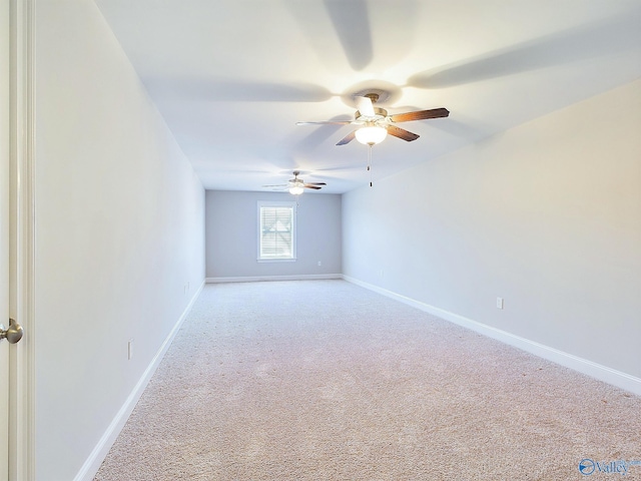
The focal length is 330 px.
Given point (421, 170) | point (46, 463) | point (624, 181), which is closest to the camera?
point (46, 463)

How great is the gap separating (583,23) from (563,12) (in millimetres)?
193

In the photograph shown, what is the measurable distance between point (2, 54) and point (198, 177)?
519cm

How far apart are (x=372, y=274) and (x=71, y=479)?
19.2 ft

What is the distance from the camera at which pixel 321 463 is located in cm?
164

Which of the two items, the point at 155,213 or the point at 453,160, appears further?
the point at 453,160

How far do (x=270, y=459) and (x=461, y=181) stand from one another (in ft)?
12.4

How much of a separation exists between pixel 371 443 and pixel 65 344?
1.56 m

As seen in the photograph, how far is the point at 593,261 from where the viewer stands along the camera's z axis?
2.74m

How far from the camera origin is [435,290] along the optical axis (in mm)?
4742

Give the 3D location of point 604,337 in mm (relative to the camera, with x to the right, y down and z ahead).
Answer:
(2299, 782, 2652)

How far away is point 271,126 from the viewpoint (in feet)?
11.1

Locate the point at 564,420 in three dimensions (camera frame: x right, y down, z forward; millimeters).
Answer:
(1518, 1119, 2039)

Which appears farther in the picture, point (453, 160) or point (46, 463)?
point (453, 160)

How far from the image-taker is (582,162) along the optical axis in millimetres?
2814

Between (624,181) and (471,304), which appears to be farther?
(471,304)

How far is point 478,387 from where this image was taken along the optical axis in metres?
2.48

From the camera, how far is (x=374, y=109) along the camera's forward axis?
2557 millimetres

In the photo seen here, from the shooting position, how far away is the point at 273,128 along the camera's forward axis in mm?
3445

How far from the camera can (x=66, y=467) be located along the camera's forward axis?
134cm

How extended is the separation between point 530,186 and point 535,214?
0.29 meters

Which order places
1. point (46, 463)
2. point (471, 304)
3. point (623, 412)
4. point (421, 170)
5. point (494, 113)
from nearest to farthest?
point (46, 463)
point (623, 412)
point (494, 113)
point (471, 304)
point (421, 170)

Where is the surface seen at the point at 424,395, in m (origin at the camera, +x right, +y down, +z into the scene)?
(0.74, 1.11, 2.35)
